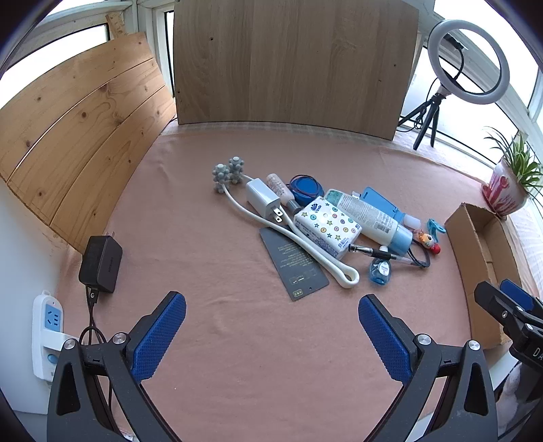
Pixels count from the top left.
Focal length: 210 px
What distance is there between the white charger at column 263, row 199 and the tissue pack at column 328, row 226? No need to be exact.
They're about 90 mm apart.
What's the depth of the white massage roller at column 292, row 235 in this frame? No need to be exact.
I'd say 262 mm.
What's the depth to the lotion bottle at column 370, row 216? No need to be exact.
273 mm.
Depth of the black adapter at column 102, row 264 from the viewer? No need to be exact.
190 mm from the camera.
